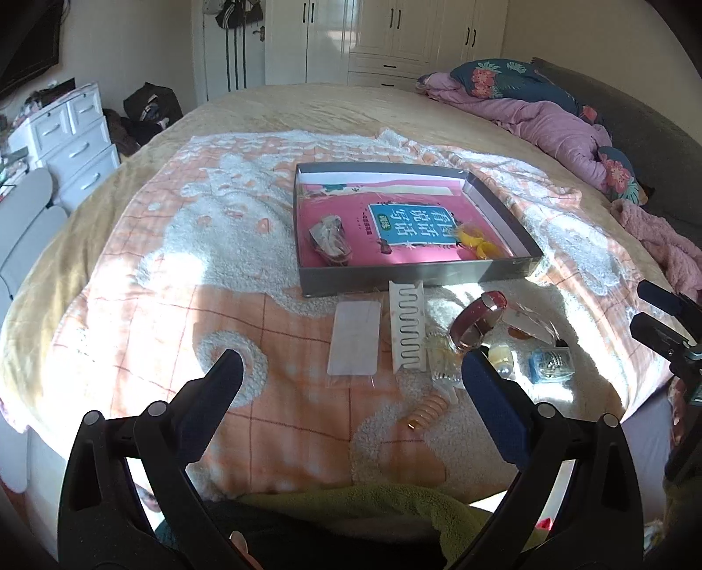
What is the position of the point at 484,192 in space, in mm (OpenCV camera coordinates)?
(223, -145, 396)

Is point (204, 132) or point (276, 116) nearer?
point (204, 132)

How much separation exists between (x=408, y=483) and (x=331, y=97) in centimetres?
126.9

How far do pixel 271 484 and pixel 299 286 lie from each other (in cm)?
18.5

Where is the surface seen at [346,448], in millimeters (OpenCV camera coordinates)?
(-3, 121, 166)

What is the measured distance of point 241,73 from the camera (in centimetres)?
227.6

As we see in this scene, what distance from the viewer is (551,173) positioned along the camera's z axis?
2.196ft

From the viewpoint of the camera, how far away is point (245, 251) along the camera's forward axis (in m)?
0.288

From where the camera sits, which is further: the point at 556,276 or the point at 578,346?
the point at 556,276

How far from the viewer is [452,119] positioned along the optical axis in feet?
3.091

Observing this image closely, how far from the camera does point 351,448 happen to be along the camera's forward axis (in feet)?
0.548

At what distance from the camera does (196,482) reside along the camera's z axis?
128 millimetres

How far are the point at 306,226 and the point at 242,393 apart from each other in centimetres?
21.4

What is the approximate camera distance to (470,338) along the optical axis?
23.5 cm

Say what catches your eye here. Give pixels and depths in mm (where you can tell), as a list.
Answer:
- blanket [184,246]: 287 mm
- grey tray [423,275]

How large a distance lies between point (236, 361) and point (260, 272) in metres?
0.184

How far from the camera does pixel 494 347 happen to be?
0.196 m

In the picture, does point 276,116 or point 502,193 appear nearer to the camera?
point 502,193
